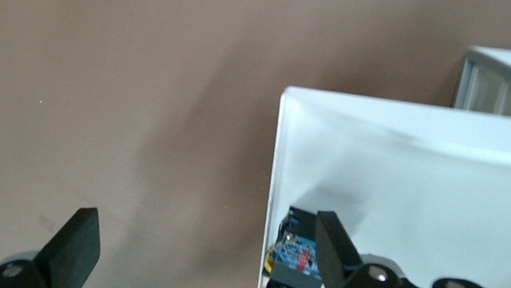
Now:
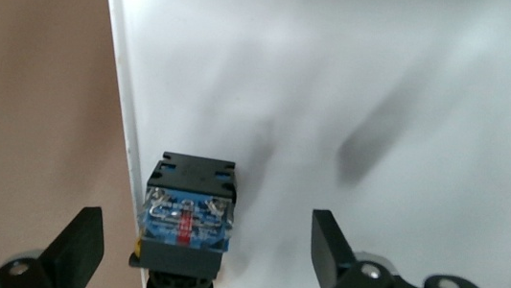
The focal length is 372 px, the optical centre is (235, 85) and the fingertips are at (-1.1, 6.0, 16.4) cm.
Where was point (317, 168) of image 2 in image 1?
[393, 234]
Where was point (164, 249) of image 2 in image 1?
[287, 270]
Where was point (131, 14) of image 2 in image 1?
[289, 125]
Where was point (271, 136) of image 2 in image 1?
[362, 210]
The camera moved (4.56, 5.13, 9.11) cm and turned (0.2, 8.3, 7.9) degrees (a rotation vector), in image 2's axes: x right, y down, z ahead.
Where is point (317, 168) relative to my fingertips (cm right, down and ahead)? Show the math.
Same point in image 1: (393, 234)
Lens distortion: small
Corrected for the turn = (393, 234) rotated by (-0.2, -8.3, -7.9) degrees = (351, 209)
Parallax in y = 209 - 168 = 41 px
Pixels from centre = 209 - 85 = 124 px
Depth = (focal length * move down - pixels from centre * move ahead) / parallax = (372 * 5.13 - 124 * 9.11) / 41 = (1908.36 - 1129.64) / 41 = 778.72 / 41 = 19.0 cm
Right of the camera = (x - centre x) * depth / focal length = (317 - 235) * 19.0 / 372 = 4.2 cm
Down from the camera = (y - centre y) * depth / focal length = (168 - 85) * 19.0 / 372 = 4.2 cm
From the fingertips = (right, down, depth) - fingertips = (4.2, 4.2, 19.0) - (-1.1, 6.0, 16.4) = (5.3, -1.8, 2.6) cm
Between the fingers? no
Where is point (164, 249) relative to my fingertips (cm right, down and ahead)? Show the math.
Same point in image 1: (287, 270)
Lens distortion: small
Corrected for the turn = (287, 270) rotated by (-0.2, -8.3, -7.9) degrees = (258, 264)
Parallax in x = 258 - 164 = 94 px
Pixels from centre = 258 - 235 = 23 px
Depth = (focal length * move right - pixels from centre * move ahead) / parallax = (372 * 4.56 - 23 * 9.11) / 94 = (1696.32 - 209.53) / 94 = 1486.79 / 94 = 15.8 cm
Right of the camera = (x - centre x) * depth / focal length = (164 - 235) * 15.8 / 372 = -3.0 cm
Down from the camera = (y - centre y) * depth / focal length = (249 - 85) * 15.8 / 372 = 7.0 cm
From the fingertips = (right, down, depth) - fingertips = (-3.0, 7.0, 15.8) - (-1.1, 6.0, 16.4) = (-1.9, 1.0, -0.6) cm
Between the fingers? yes
